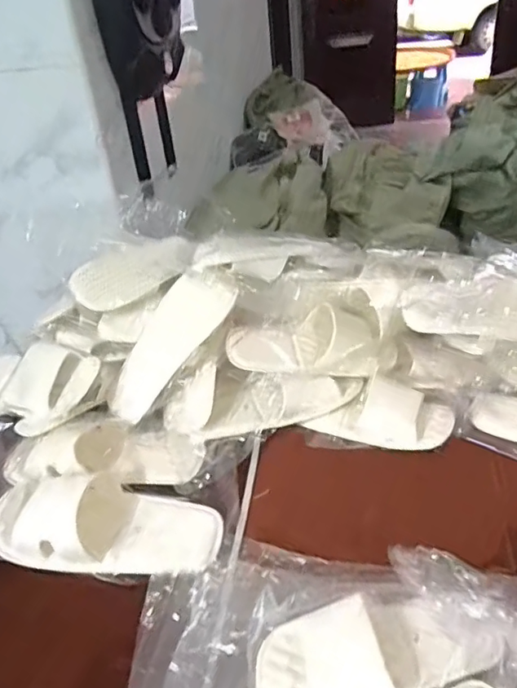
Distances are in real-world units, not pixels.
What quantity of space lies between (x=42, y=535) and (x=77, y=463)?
0.104 meters

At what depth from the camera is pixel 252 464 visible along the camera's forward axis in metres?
0.753

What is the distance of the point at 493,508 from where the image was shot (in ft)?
2.217

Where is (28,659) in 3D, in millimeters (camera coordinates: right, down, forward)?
(-233, 318, 575)

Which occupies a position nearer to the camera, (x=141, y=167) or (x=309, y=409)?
(x=309, y=409)

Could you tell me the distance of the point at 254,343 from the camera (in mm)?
824

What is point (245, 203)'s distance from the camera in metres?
1.990

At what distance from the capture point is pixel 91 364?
32.86 inches

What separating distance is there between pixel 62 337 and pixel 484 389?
0.660 m

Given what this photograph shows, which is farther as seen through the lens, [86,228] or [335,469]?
[86,228]

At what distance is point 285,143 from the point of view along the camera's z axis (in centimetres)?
252.4

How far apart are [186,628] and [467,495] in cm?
36.6

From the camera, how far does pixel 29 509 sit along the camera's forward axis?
664 millimetres

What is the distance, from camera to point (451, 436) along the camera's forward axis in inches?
29.78

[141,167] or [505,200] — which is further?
[505,200]

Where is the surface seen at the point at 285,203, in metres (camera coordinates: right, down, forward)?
(0.098, -0.527, 2.002)

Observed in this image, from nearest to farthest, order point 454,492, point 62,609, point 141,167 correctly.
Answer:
1. point 62,609
2. point 454,492
3. point 141,167

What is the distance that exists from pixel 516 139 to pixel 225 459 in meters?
2.019

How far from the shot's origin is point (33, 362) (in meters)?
0.836

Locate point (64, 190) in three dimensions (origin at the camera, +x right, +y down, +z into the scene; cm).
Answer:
(-58.9, -46.6, 161.2)

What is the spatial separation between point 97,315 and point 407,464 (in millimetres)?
535

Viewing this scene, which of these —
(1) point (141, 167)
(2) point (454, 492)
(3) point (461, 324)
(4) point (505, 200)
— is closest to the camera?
(2) point (454, 492)

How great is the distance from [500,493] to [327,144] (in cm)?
224.8
